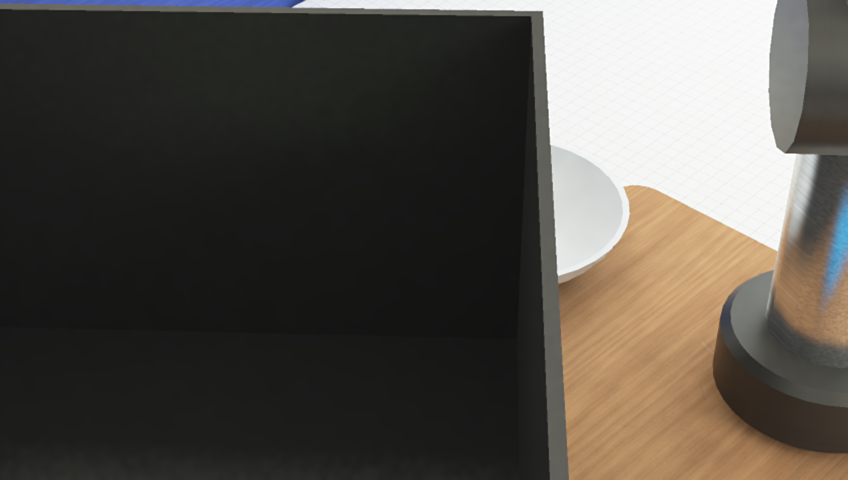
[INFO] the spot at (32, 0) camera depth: 74.3 centimeters
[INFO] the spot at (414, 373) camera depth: 61.1 centimeters
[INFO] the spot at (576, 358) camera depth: 62.2 centimeters
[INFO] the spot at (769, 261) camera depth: 67.7 centimeters
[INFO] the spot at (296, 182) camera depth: 58.0 centimeters
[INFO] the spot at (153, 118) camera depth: 56.3 centimeters
